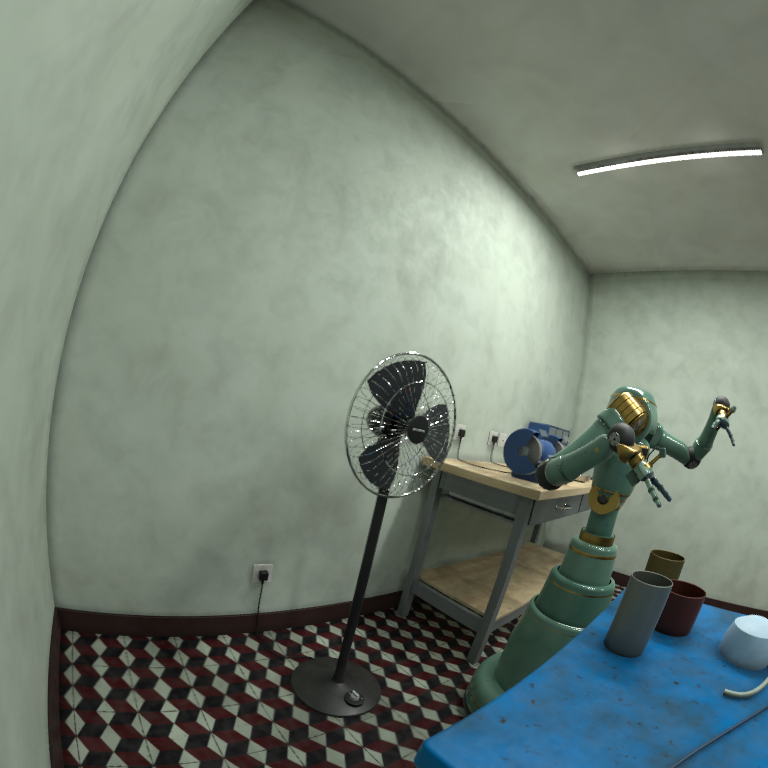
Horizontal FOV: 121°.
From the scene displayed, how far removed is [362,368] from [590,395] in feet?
7.759

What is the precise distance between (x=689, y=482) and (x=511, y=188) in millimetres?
2526

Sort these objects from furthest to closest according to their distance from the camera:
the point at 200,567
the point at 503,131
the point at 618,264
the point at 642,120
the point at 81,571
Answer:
the point at 618,264 → the point at 503,131 → the point at 642,120 → the point at 200,567 → the point at 81,571

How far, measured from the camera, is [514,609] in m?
1.364

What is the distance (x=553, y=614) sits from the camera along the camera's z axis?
34.24 inches

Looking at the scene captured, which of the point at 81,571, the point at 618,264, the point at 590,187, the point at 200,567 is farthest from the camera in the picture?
the point at 618,264

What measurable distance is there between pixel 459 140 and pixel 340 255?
3.730ft

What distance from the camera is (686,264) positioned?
217.8 centimetres

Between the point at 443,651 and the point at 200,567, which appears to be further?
the point at 443,651

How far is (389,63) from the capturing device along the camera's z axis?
1329 mm

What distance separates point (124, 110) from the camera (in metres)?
0.471

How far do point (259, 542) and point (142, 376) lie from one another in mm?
719

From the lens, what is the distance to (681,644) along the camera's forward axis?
310mm

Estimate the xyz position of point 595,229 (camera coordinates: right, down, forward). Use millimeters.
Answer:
(1636, -1195, 2298)

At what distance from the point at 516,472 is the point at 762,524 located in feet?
7.520

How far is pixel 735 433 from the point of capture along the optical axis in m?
1.781

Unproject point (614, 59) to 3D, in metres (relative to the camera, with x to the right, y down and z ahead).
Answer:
(1.017, -1.432, 0.899)

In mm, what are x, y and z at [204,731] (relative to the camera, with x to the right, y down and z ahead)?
(-506, 980, 591)

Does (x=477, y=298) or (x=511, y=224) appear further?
(x=511, y=224)

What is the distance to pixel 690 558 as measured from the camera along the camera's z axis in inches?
71.65

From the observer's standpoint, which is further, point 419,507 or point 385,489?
point 419,507

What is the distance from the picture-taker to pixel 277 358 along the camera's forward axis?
47.35 inches

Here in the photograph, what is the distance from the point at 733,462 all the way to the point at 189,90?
3757mm
